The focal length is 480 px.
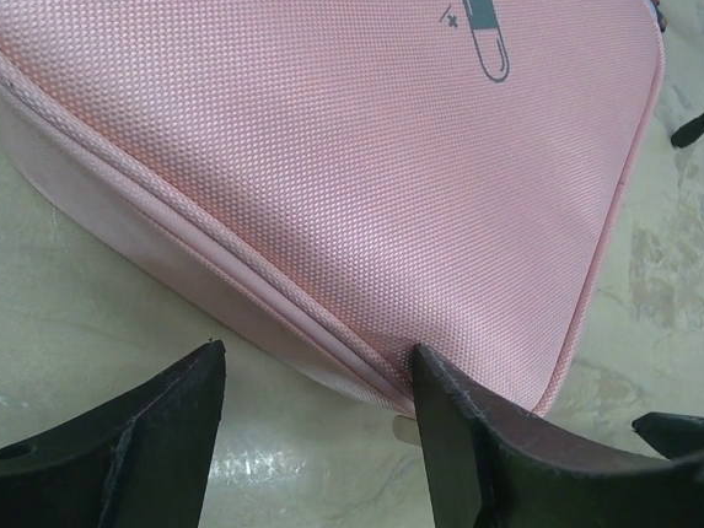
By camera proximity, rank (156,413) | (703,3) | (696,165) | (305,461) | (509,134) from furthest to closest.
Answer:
1. (703,3)
2. (696,165)
3. (305,461)
4. (509,134)
5. (156,413)

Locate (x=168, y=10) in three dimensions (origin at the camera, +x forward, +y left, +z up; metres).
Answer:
(0.117, 0.045, 0.062)

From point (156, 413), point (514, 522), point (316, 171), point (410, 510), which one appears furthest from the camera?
point (410, 510)

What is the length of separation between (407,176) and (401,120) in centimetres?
1.8

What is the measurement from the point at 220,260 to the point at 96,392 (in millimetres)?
103

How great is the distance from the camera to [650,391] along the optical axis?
15.20 inches

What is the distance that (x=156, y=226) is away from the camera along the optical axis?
12.5cm

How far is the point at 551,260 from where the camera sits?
0.187m

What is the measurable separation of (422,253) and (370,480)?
0.481 ft

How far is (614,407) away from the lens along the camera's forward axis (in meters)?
0.358

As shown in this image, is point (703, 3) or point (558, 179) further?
point (703, 3)

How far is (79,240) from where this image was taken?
185 mm

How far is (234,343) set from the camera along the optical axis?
0.213 metres

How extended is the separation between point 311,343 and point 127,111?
0.251 feet

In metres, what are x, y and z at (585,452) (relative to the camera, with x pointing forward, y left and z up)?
(0.070, -0.034, -0.028)

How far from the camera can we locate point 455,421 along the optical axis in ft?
0.311

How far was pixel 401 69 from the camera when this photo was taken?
158mm

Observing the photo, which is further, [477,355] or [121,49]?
[477,355]

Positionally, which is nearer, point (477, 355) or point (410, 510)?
point (477, 355)

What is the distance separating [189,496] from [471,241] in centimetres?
11.3

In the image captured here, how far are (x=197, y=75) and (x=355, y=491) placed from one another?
20.2 centimetres

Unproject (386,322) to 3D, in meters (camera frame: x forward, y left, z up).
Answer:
(0.142, -0.010, -0.017)

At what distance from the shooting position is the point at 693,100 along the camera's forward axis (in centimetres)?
48.9
